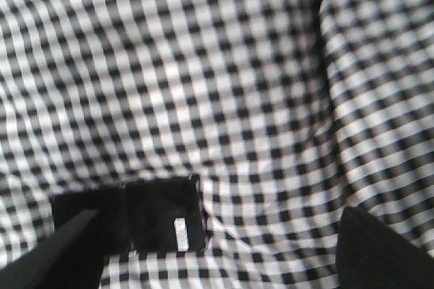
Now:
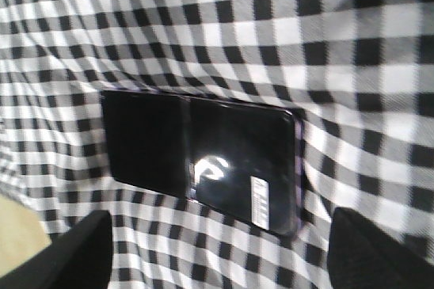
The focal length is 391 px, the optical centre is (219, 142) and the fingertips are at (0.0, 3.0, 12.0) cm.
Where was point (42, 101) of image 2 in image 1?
[1, 213]
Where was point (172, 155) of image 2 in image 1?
[114, 226]
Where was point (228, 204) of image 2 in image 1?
[160, 243]
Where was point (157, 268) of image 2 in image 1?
out of view
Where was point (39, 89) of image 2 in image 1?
[0, 204]
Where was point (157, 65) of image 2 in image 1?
[105, 167]
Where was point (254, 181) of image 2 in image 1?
[176, 224]
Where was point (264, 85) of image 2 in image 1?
[177, 165]
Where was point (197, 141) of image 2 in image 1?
[133, 210]
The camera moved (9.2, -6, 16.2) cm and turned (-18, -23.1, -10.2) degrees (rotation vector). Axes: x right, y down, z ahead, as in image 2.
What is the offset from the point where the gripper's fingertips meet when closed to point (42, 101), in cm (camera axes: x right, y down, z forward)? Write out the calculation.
Match in image 1: (1, 213)
Lens distortion: small
Without the rotation = (1, 213) rotated by (18, 23.1, 10.2) degrees = (180, 65)
Shift in x = 180 - 42 = 138 px
Pixels from centre = 180 - 219 = -39 px
Depth = (focal length * move right - pixels from centre * move ahead) / shift = (391 * 9.2 - (-39) * 16.2) / 138 = (3597.2 - (-631.8)) / 138 = 4229 / 138 = 30.6 cm
Right of the camera = (x - centre x) * depth / focal length = (42 - 219) * 30.6 / 391 = -13.9 cm
Down from the camera = (y - centre y) * depth / focal length = (101 - 142) * 30.6 / 391 = -3.2 cm
Offset = (right, down, depth) - fingertips = (-13.9, -3.2, 30.6) - (0.0, 3.0, 12.0) = (-13.9, -6.2, 18.6) cm
Between the fingers? no
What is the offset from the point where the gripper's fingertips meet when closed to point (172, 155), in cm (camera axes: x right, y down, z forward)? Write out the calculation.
Match in image 1: (114, 226)
Lens distortion: small
Without the rotation = (114, 226) rotated by (18, 23.1, 10.2) degrees = (273, 95)
Shift in x = 273 - 172 = 101 px
Pixels from centre = 273 - 219 = 54 px
Depth = (focal length * move right - pixels from centre * move ahead) / shift = (391 * 9.2 - 54 * 16.2) / 101 = (3597.2 - 874.8) / 101 = 2722.4 / 101 = 27.0 cm
Right of the camera = (x - centre x) * depth / focal length = (172 - 219) * 27.0 / 391 = -3.2 cm
Down from the camera = (y - centre y) * depth / focal length = (155 - 142) * 27.0 / 391 = 0.9 cm
Offset = (right, down, depth) - fingertips = (-3.2, 0.9, 27.0) - (0.0, 3.0, 12.0) = (-3.2, -2.1, 15.0) cm
Between the fingers? no
